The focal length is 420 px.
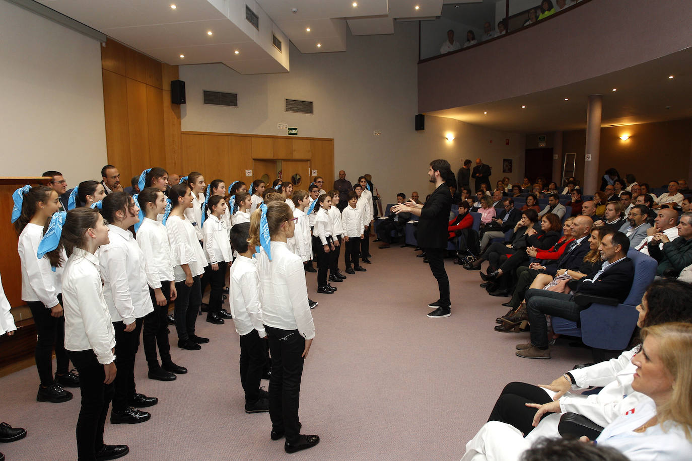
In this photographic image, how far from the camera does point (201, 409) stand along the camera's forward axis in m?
3.05

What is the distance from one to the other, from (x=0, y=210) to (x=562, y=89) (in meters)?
9.41

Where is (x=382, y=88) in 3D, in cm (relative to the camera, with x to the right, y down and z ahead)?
(106, -417, 1237)

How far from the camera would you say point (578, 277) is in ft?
13.5

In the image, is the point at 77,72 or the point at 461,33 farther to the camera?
the point at 461,33

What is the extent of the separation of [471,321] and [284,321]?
3.12 m

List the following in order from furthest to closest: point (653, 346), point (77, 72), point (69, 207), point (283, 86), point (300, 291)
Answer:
point (283, 86) > point (77, 72) > point (69, 207) > point (300, 291) > point (653, 346)

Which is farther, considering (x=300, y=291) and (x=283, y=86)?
(x=283, y=86)

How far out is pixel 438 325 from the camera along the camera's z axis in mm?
4727

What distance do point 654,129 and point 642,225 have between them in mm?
12149

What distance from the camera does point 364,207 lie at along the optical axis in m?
7.52

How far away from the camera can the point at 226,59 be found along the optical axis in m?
8.43

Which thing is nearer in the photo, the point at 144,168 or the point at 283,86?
the point at 144,168

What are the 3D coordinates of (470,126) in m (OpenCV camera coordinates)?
(4.28, -3.57, 14.48)

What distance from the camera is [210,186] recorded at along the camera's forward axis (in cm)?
589

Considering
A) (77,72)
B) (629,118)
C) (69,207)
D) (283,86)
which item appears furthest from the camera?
(629,118)

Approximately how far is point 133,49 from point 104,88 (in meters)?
1.19

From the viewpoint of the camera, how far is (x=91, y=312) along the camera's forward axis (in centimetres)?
210

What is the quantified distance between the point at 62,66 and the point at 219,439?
6157mm

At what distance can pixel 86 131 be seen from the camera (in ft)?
22.2

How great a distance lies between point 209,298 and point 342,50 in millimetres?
7203

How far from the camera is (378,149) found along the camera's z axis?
12539 mm

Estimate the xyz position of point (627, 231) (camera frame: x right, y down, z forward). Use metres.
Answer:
(3.52, 0.01, 5.27)
